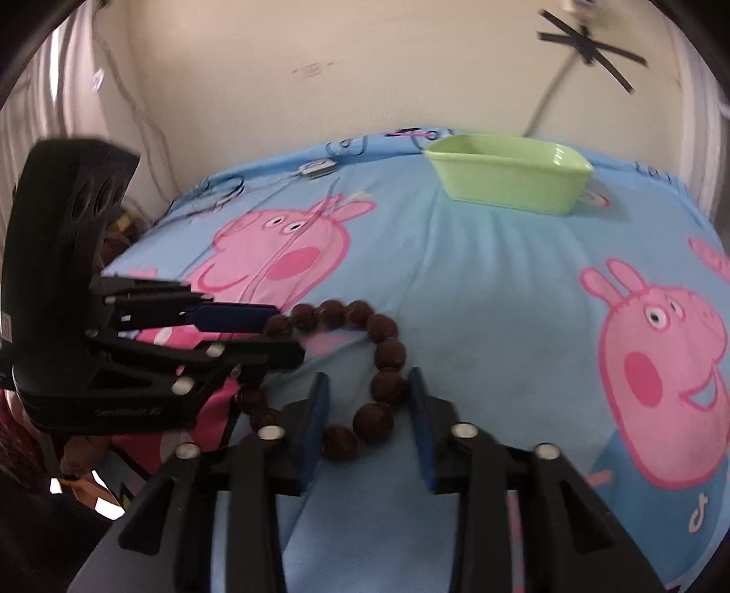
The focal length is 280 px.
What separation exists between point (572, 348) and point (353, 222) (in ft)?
0.69

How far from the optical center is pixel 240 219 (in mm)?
347

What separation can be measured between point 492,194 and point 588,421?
0.21 meters

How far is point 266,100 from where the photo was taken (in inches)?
16.89

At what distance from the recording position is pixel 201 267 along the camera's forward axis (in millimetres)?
260

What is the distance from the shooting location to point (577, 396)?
0.10m

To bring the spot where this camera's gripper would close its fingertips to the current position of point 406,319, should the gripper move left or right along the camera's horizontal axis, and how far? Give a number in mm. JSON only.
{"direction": "right", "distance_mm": 21}

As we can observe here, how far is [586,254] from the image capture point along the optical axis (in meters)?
0.16

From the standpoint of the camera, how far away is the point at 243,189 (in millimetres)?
484

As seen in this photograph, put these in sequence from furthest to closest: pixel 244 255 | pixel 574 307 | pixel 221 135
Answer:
pixel 221 135 → pixel 244 255 → pixel 574 307

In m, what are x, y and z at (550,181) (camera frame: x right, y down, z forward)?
(0.158, -0.112, 0.184)

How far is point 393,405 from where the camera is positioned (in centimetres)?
11.5

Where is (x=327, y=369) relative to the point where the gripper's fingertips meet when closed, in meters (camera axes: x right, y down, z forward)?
(-0.020, -0.007, 0.008)

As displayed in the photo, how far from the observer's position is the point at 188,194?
0.60 metres

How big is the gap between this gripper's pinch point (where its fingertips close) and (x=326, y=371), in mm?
23

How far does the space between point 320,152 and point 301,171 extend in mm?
59

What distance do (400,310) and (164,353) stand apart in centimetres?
12.2

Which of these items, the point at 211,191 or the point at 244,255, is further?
the point at 211,191

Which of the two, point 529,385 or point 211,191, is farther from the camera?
point 211,191

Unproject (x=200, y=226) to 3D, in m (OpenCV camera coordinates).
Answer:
(-0.269, -0.138, 0.383)

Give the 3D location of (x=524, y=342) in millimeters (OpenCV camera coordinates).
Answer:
(80, 16, 124)

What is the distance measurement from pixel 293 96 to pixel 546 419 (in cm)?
60.7

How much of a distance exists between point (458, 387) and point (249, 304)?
119 millimetres

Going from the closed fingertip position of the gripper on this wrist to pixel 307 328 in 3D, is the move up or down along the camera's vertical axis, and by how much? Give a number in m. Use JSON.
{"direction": "up", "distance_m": 0.027}

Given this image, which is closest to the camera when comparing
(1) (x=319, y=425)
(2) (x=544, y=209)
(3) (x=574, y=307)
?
(1) (x=319, y=425)

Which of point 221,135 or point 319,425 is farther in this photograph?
point 221,135

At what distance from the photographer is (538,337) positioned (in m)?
0.12
